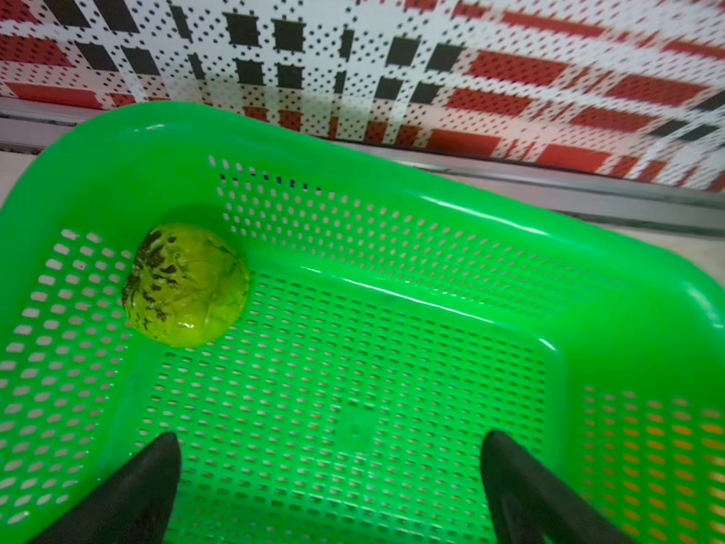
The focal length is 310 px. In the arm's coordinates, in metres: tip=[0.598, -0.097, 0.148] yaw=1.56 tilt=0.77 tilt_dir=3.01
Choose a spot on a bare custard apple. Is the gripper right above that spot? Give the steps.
Bare custard apple: at (184, 284)
Going straight down, the gripper lands at: (310, 408)
Error right in the image ≈ -0.071 m
Error up in the image ≈ 0.063 m
Image right, in the arm's axes = (cos(yaw), sin(yaw)) = (cos(1.56), sin(1.56)) = (0.011, 1.000)
Image up, in the arm's axes = (-sin(yaw), cos(yaw)) = (-1.000, 0.011)
Move = error right × image right + error up × image up = -0.071 × (0.011, 1.000) + 0.063 × (-1.000, 0.011) = (-0.064, -0.070) m
New position = tip + move = (0.598, -0.097) + (-0.064, -0.070) = (0.534, -0.167) m
Length of the move = √((-0.064)² + (-0.070)²) = 0.095 m
Lined up (within 0.02 m)? 0.095 ≥ 0.02, so no
